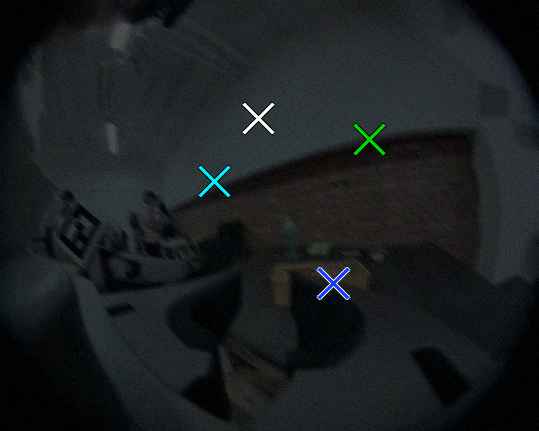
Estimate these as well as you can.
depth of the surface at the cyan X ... 57 in.
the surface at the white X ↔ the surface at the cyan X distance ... 34 in.
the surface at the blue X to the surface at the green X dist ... 36 in.
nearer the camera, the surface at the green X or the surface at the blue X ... The surface at the blue X.
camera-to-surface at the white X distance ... 40 in.
